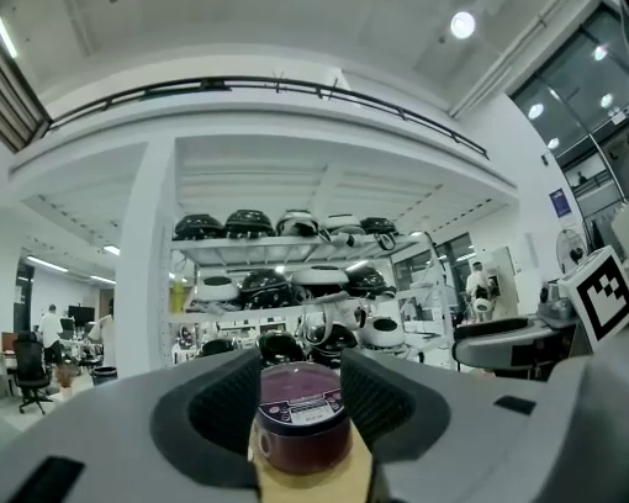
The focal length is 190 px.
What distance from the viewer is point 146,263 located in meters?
0.750

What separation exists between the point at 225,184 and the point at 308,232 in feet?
4.807

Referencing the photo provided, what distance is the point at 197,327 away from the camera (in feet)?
4.209

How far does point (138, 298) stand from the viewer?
2.265ft

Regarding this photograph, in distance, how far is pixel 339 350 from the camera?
3.483 ft

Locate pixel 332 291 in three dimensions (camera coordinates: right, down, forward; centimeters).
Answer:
(10.6, 23.4, 107.3)

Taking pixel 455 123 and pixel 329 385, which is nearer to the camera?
pixel 329 385

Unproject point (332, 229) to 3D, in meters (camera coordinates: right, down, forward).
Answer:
(0.120, -0.144, 1.238)

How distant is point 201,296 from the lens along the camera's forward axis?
2.967ft

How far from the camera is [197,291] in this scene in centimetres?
92.9

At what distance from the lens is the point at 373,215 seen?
10.799 feet

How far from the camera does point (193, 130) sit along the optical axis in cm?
106.4

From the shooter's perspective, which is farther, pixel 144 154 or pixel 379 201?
pixel 379 201

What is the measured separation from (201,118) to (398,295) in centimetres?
192.6

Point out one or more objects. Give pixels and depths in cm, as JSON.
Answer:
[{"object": "rice cooker", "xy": [302, 421], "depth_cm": 29.1}]

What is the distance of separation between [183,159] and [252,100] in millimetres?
702

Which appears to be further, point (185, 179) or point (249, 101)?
point (185, 179)

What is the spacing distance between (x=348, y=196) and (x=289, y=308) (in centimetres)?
208.2
